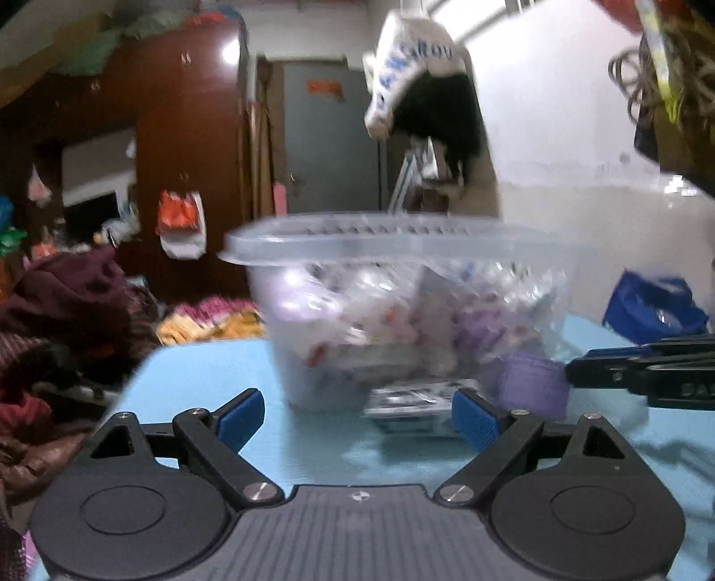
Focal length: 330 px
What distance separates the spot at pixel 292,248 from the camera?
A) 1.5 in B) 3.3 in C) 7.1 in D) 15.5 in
C
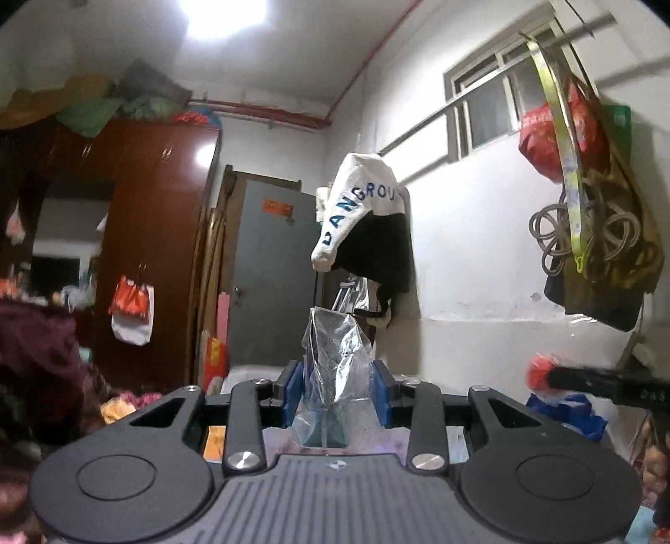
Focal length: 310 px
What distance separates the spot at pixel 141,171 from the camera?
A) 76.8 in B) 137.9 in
A
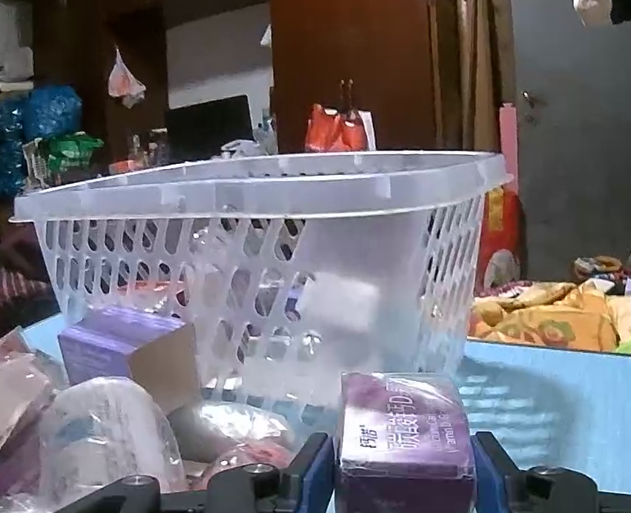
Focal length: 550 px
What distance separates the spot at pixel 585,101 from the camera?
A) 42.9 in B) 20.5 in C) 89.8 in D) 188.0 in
C
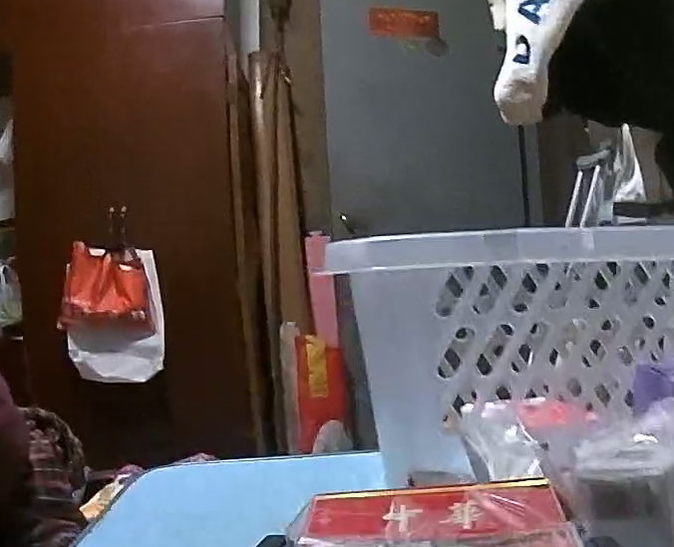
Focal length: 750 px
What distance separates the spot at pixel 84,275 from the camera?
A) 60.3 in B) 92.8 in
B
